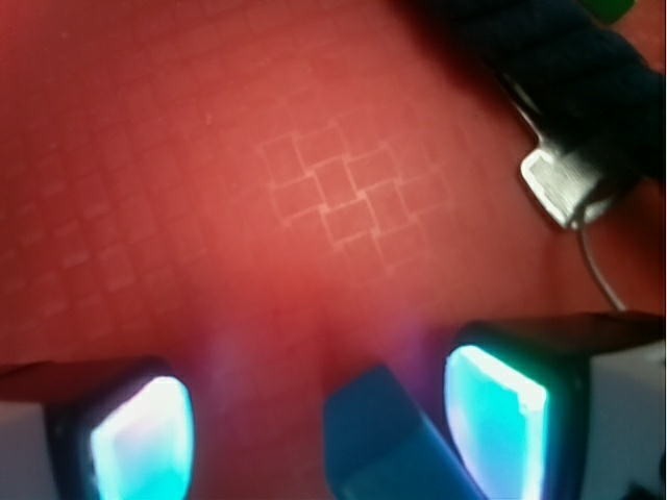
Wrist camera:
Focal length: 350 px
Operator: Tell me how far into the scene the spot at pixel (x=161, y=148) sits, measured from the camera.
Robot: about 8.2 cm
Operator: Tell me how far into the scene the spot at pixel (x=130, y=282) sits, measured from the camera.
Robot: about 8.0 cm
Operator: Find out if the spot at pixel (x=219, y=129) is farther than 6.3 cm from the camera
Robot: yep
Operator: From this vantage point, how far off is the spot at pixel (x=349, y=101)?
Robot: about 8.4 cm
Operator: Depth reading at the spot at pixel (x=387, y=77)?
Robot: about 8.4 cm
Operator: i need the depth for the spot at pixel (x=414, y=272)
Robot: about 8.1 cm
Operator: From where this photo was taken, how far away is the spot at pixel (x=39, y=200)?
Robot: about 8.1 cm
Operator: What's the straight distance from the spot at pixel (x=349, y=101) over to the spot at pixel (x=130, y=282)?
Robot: about 6.8 cm
